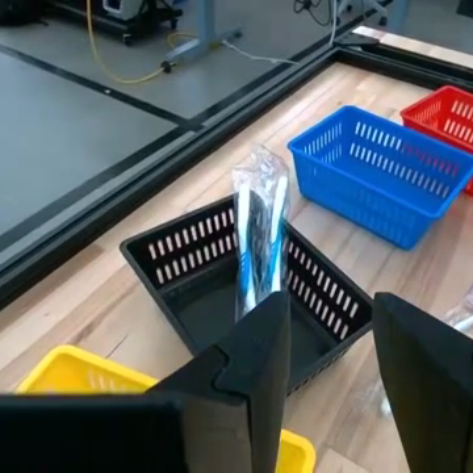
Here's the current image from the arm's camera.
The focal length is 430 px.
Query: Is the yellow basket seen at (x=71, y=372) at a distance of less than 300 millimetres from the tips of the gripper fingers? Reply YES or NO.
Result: YES
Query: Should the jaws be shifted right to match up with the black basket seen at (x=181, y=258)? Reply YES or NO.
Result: NO
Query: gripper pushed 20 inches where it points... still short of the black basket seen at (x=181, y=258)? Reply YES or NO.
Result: NO
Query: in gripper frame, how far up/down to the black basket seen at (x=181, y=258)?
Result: down: 71 millimetres
